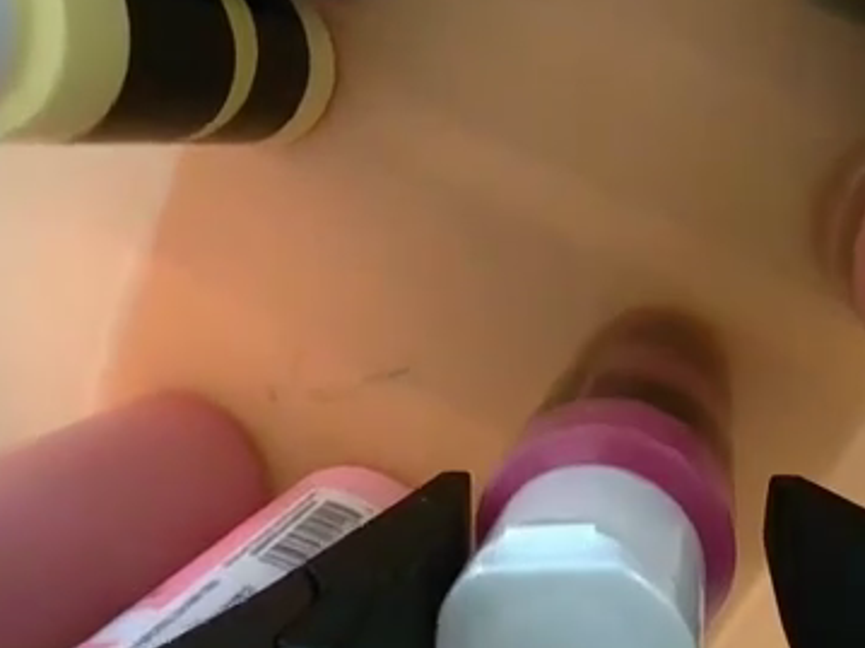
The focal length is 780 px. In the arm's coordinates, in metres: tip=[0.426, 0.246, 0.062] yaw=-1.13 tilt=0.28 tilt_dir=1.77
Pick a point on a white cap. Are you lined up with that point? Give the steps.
White cap: pixel (574, 617)
Spot straight below the gripper: (616, 507)
Offset right in the picture: about 0.003 m
Offset up in the picture: about 0.006 m, after correcting for the viewing angle (in raw pixels, the point is below the landing spot)
Picture right, in the arm's axes = (cos(yaw), sin(yaw)) = (cos(-1.13), sin(-1.13)) = (0.427, -0.904)
Picture up, in the arm's axes = (-sin(yaw), cos(yaw)) = (0.904, 0.427)
Move = offset right * picture right + offset up * picture up = 0.003 * (0.427, -0.904) + 0.006 * (0.904, 0.427) = (0.007, 0.000) m
Goal = tip + move = (0.426, 0.246) + (0.007, 0.000) = (0.433, 0.246) m
Distance to move = sqrt(0.007^2 + 0.000^2) = 0.007 m
Lined up (within 0.02 m)? 0.007 < 0.02, so yes
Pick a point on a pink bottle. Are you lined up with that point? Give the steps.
Pink bottle: pixel (34, 543)
Spot straight below the gripper: (616, 507)
Offset right in the picture: about -0.102 m
Offset up in the picture: about -0.018 m
Picture right, in the arm's axes = (cos(yaw), sin(yaw)) = (cos(-1.13), sin(-1.13)) = (0.427, -0.904)
Picture up, in the arm's axes = (-sin(yaw), cos(yaw)) = (0.904, 0.427)
Move = offset right * picture right + offset up * picture up = -0.102 * (0.427, -0.904) + (-0.018) * (0.904, 0.427) = (-0.060, 0.085) m
Goal = tip + move = (0.426, 0.246) + (-0.060, 0.085) = (0.366, 0.331) m
Distance to move = sqrt((-0.060)^2 + 0.085^2) = 0.104 m
Lined up (within 0.02 m)? 0.104 >= 0.02, so no
